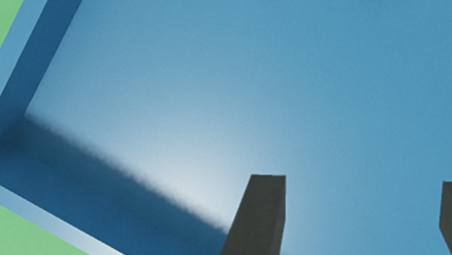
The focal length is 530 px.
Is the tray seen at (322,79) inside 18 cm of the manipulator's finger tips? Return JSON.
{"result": true}
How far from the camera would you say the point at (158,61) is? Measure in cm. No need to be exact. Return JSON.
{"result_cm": 21}
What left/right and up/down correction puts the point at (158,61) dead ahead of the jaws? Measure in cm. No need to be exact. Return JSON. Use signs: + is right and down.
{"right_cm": -8, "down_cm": -2}
